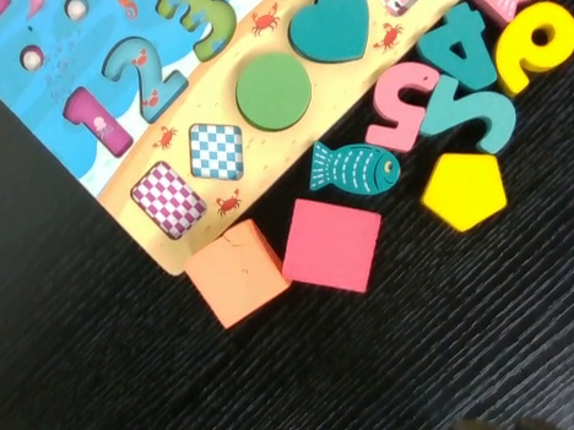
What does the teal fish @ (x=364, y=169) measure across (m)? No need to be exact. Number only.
0.02
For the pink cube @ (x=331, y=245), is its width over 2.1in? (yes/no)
No
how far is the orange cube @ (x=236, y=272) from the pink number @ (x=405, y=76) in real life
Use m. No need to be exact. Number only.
0.11
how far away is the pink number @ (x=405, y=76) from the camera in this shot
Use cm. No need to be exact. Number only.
33
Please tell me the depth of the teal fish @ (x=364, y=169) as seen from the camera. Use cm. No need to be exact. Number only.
34
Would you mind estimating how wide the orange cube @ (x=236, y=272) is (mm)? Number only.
36
